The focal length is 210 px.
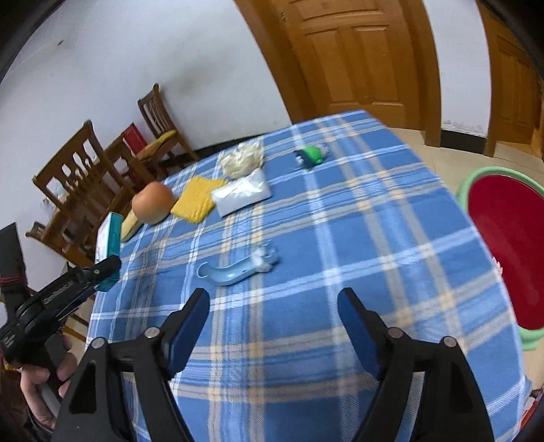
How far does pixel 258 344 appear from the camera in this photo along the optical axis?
14.8 centimetres

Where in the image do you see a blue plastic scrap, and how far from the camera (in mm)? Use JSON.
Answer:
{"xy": [238, 267], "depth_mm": 190}

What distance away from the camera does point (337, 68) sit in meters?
0.981

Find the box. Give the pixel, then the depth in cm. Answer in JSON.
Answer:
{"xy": [111, 238], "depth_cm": 19.1}

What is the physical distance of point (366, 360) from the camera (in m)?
0.067

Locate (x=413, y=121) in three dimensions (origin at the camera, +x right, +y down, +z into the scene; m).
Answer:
(0.951, -0.777, 1.010)

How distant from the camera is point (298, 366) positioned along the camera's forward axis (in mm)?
127

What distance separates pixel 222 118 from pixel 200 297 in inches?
65.16

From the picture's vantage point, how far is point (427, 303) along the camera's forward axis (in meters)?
0.116

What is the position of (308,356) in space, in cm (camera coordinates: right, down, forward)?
(2.6, 8.5, 12.9)

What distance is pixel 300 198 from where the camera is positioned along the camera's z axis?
0.751ft

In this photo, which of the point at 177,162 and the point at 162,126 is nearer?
the point at 162,126

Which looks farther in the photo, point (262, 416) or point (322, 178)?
point (322, 178)

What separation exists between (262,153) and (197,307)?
0.292 meters

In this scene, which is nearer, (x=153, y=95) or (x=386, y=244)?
(x=386, y=244)

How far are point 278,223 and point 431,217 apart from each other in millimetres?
155

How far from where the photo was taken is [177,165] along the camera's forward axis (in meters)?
1.972

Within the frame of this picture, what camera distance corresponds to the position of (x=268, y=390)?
0.122 metres

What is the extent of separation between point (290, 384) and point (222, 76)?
5.141 ft
